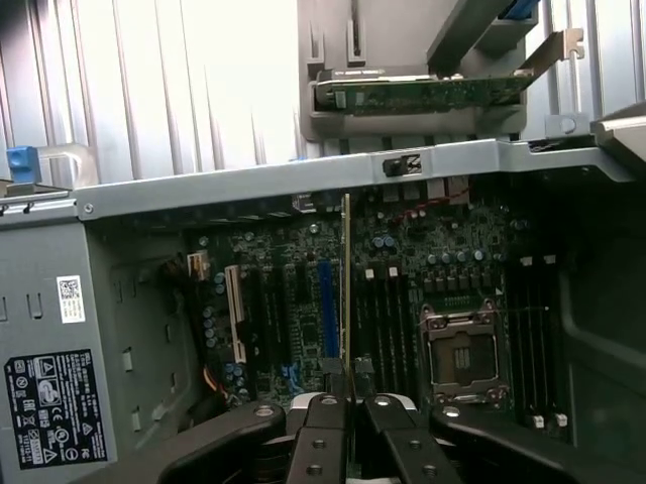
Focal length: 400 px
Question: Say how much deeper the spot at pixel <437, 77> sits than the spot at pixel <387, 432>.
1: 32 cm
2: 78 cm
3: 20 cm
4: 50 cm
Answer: 3

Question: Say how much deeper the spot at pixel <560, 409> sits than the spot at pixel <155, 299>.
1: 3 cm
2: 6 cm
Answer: 2

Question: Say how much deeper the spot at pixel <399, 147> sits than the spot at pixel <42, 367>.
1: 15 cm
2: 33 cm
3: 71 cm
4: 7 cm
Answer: 1

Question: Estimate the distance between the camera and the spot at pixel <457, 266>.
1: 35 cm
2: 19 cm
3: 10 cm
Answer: 1

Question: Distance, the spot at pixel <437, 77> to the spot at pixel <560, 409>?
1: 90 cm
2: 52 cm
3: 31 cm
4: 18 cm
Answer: 3

